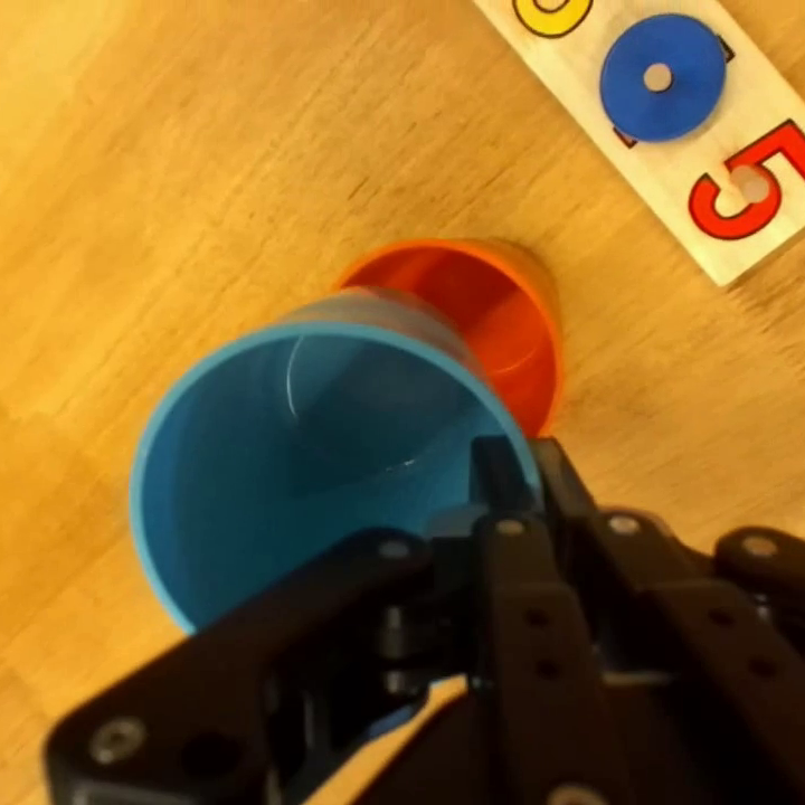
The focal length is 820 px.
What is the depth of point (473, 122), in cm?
30.0
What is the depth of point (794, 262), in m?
0.281
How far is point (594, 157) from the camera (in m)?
0.291
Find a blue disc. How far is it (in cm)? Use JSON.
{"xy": [635, 102], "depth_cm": 26.3}
